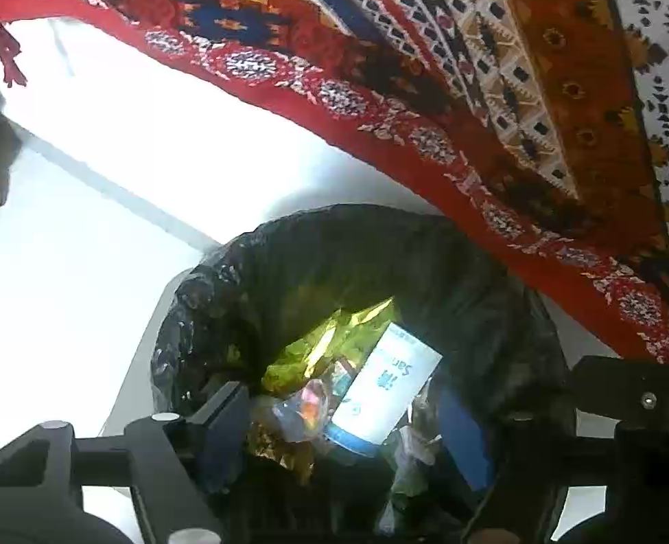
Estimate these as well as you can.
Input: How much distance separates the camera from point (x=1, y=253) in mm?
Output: 678 mm
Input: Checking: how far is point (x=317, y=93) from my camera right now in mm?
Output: 258 mm
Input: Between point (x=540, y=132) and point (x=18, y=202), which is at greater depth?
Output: point (x=18, y=202)
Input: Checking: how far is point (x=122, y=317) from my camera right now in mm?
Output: 683 mm
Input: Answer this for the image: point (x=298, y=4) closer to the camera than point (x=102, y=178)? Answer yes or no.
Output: yes
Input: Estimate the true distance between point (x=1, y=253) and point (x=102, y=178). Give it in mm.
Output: 211 mm
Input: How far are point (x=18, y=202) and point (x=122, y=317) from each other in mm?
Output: 270 mm
